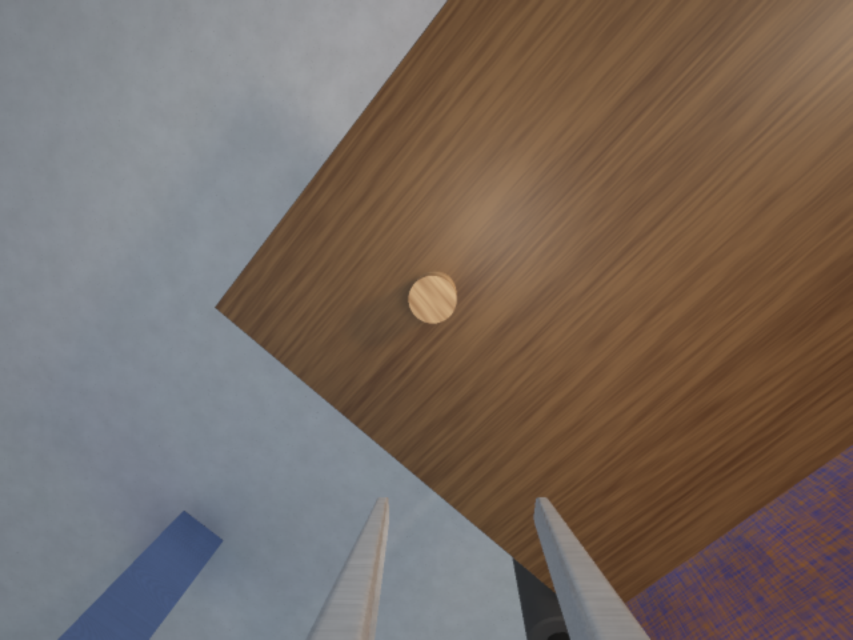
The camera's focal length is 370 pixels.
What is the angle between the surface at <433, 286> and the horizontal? 0 deg.
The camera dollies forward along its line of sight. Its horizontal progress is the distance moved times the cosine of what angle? 76 deg.
